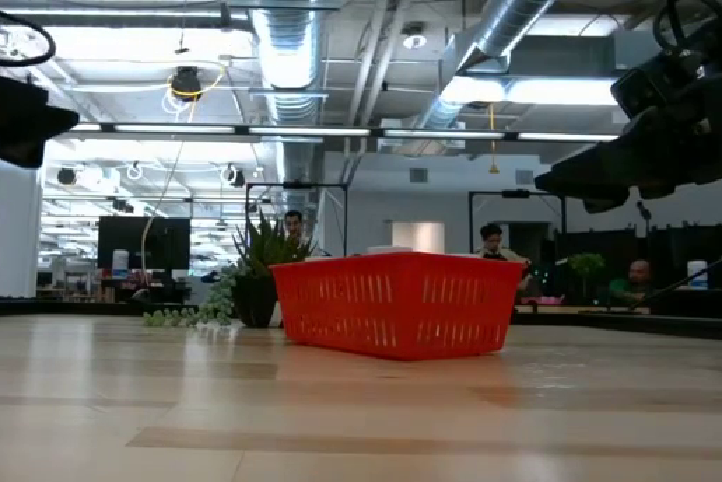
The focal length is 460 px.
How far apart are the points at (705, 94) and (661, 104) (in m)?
0.081
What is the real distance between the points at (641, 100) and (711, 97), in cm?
10.1
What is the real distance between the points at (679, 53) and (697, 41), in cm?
8.0
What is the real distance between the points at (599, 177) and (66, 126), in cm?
43.8
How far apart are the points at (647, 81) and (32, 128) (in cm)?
51.5
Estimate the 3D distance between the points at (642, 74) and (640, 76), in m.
0.003
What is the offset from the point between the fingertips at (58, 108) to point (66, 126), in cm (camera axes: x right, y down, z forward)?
-0.4, 0.8, 2.2
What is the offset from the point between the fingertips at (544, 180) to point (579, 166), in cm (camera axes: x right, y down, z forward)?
1.4, -0.7, -2.7
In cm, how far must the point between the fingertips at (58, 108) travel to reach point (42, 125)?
3.4
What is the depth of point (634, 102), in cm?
40.2
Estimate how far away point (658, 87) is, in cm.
36.9
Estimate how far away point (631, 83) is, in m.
0.393
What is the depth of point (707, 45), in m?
0.350
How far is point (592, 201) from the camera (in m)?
0.422
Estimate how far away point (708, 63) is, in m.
0.349
